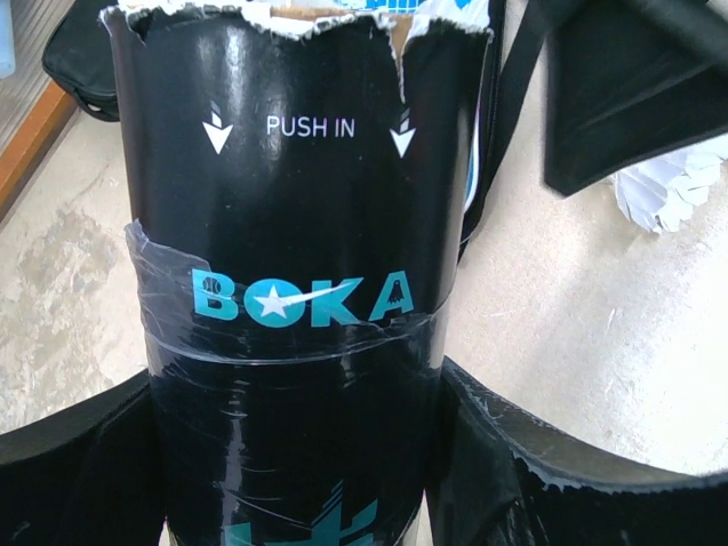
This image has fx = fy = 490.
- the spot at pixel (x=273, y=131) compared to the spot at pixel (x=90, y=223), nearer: The spot at pixel (x=273, y=131)
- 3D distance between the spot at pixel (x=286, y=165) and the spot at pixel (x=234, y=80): 1.3cm
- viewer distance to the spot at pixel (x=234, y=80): 6.8cm
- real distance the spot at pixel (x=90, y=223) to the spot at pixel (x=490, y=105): 31.2cm
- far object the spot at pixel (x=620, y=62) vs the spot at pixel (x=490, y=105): The spot at pixel (x=490, y=105)
